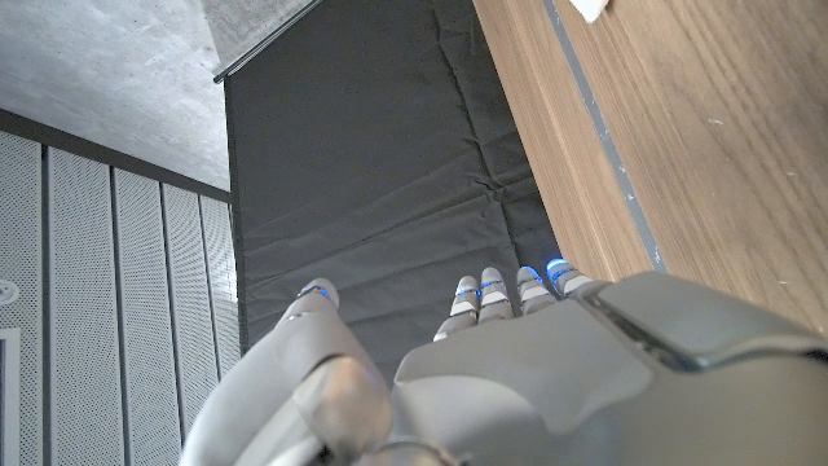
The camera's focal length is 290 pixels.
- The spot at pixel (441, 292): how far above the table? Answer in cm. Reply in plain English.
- Measured up from the table, the spot at pixel (441, 292) is at 23.5 cm.
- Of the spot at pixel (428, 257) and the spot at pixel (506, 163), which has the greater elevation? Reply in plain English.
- The one that's higher is the spot at pixel (428, 257).
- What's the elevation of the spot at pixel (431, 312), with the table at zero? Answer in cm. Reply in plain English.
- Relative to the table, the height of the spot at pixel (431, 312) is 26.8 cm.
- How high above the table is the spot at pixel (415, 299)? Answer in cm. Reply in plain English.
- The spot at pixel (415, 299) is 30.0 cm above the table.
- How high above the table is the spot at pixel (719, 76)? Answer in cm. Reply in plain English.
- The spot at pixel (719, 76) is 0.0 cm above the table.
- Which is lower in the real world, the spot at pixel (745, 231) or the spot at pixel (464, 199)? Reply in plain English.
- The one that's lower is the spot at pixel (745, 231).
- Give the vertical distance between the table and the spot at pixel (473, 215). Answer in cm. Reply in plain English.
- Measured up from the table, the spot at pixel (473, 215) is at 11.7 cm.
